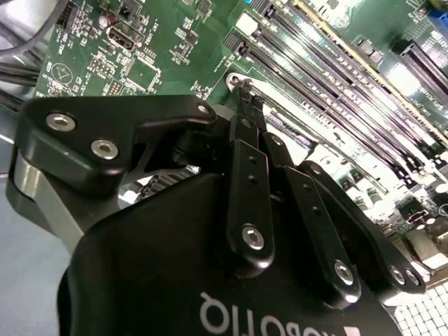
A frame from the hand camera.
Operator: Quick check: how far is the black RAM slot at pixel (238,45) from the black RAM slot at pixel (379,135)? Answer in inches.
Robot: 4.3in
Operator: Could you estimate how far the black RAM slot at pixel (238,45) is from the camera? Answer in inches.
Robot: 5.2in
